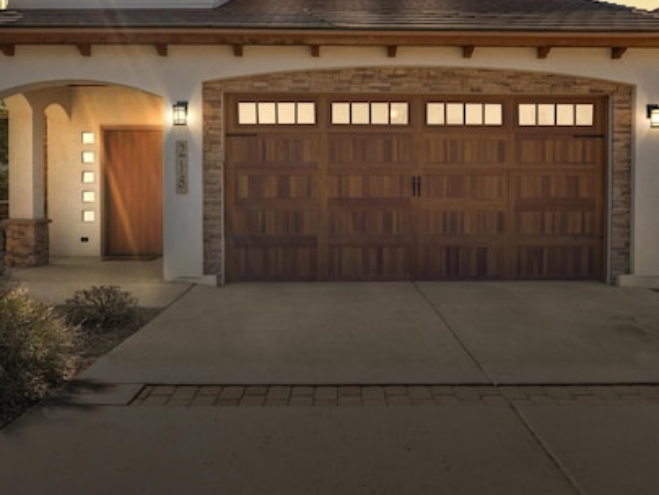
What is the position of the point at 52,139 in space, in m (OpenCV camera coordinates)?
(-5.25, -2.06, 12.41)

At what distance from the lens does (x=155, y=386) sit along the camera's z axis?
16.5ft

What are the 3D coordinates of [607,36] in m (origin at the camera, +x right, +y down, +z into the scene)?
(3.89, -2.95, 8.91)

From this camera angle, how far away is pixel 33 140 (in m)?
11.5

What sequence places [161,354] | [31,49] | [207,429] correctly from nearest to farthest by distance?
[207,429]
[161,354]
[31,49]

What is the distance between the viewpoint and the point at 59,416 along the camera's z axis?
14.4 ft

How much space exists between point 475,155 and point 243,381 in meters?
6.01

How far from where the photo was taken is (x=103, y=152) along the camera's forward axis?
1246 centimetres

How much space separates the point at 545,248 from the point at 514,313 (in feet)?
8.87

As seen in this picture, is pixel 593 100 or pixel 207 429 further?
pixel 593 100

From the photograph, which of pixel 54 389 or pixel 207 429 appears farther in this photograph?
pixel 54 389

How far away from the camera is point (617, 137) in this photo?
957 cm

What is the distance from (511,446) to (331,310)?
4.09m

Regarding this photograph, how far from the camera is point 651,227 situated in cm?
954

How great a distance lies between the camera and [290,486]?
11.1 ft

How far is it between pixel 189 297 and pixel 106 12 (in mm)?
4941

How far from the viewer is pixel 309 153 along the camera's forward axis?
9.75 metres

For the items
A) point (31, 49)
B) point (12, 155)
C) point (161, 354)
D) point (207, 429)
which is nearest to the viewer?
point (207, 429)

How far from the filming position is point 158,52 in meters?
9.43

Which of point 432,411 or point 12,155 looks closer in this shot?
point 432,411

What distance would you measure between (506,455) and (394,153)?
21.5 feet

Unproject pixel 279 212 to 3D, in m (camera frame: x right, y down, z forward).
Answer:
(-0.76, -0.53, 9.78)

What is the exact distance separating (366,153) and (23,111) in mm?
6250
